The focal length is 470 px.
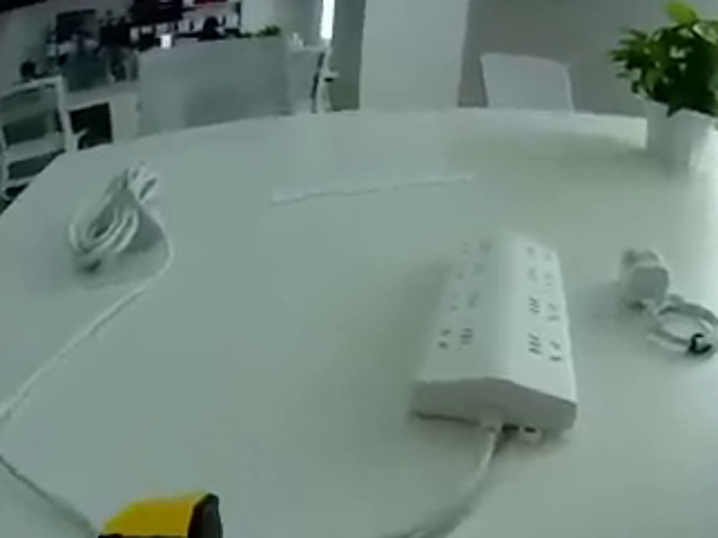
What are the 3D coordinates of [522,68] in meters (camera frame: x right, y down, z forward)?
(0.543, -0.712, 1.474)

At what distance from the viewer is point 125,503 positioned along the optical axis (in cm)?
20.2

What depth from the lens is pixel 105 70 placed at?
447.5 cm

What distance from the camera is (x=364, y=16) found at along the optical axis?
8.170 feet

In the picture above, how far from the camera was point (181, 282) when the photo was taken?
0.399 metres

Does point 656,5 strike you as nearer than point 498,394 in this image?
No

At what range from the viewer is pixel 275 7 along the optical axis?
5.308m

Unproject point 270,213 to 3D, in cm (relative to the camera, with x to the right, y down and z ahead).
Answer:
(-10.2, -6.3, 53.3)

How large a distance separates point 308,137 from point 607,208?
564 millimetres

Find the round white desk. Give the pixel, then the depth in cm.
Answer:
[293,456], 23.4 cm

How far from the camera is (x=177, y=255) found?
444mm

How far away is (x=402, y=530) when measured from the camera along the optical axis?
191 millimetres

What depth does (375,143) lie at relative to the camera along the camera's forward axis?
2.702 feet

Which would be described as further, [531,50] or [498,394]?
[531,50]

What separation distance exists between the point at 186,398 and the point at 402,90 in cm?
277.7

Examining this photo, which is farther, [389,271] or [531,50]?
[531,50]

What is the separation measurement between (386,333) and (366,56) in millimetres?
2628

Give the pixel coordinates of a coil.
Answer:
(114, 217)

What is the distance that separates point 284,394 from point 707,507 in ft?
0.814
